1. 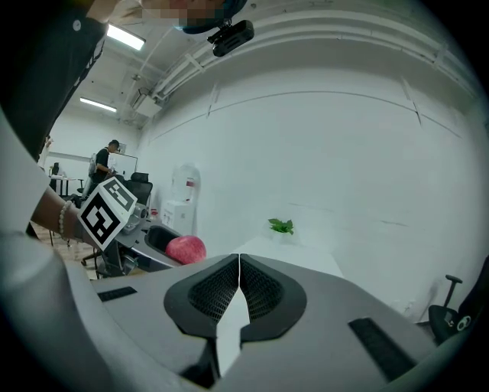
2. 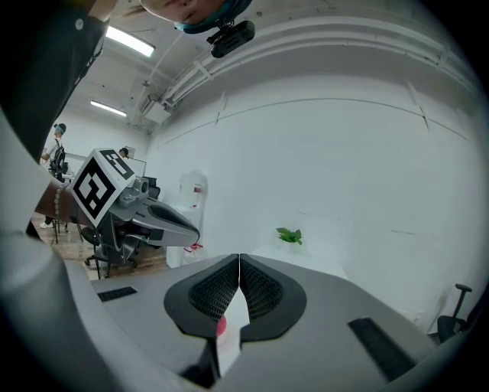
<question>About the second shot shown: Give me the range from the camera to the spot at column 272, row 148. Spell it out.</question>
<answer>Nine hundred eighty millimetres.</answer>
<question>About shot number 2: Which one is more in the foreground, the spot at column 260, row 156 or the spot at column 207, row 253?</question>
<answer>The spot at column 260, row 156.</answer>
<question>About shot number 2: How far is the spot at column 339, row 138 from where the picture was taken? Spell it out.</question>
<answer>Six hundred ninety-six millimetres.</answer>
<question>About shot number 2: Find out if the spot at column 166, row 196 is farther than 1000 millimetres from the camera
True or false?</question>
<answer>True.</answer>
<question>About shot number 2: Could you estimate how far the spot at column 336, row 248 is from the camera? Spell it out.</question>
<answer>Six hundred fifty-two millimetres.</answer>
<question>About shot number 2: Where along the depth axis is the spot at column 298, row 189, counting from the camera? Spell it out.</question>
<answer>Eight hundred forty-three millimetres.</answer>
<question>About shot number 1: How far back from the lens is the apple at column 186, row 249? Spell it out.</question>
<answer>One hundred seventy-four millimetres.</answer>
